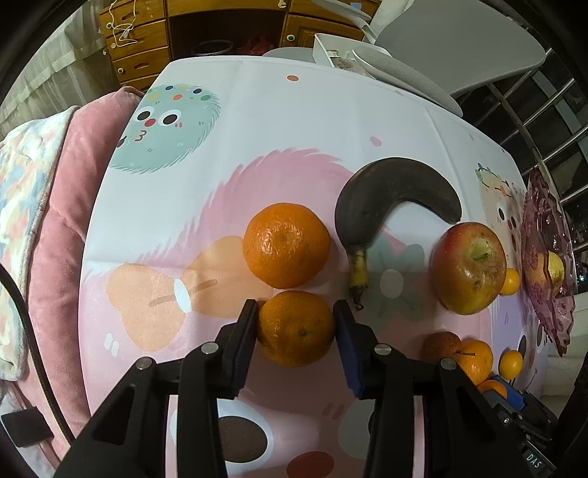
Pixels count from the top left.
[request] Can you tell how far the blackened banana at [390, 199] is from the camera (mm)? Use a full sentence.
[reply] The depth of the blackened banana at [390, 199] is 140 millimetres.
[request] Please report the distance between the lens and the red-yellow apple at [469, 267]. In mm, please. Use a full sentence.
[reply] From where the picture was taken, the red-yellow apple at [469, 267] is about 111 millimetres away.
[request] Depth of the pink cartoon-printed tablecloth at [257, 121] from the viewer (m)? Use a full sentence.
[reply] The pink cartoon-printed tablecloth at [257, 121] is at a depth of 0.165 metres.
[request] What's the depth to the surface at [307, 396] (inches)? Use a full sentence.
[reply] Seen from the camera, the surface at [307, 396] lies at a depth of 4.7 inches.
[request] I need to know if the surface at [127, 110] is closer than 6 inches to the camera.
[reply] no
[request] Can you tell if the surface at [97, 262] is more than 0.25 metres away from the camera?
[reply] no
